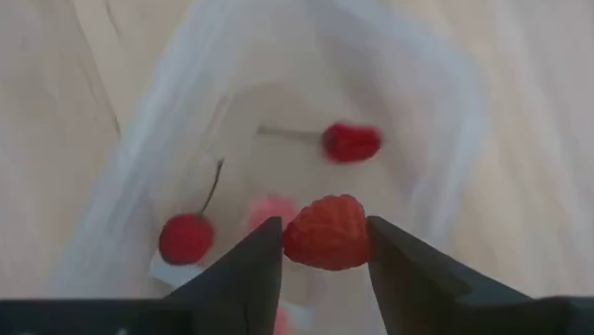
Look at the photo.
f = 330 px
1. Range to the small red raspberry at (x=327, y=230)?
I'd say 95 mm.
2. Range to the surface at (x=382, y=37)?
I'd say 192 mm.
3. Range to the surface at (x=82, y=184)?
I'd say 150 mm.
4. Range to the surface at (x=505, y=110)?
I'd say 208 mm.
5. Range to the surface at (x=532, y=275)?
I'd say 201 mm.
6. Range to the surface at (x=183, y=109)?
I'd say 163 mm.
